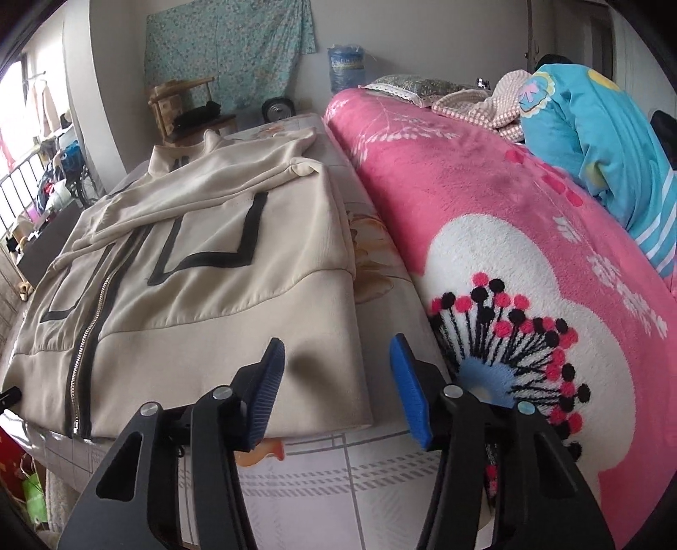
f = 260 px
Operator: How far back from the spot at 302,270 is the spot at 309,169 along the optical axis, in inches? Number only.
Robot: 4.4
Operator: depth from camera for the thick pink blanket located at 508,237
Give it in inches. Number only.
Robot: 6.2
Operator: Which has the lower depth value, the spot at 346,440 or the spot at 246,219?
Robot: spot at 346,440
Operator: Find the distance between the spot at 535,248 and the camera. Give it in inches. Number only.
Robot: 5.8
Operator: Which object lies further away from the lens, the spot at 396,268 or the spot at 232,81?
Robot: spot at 232,81
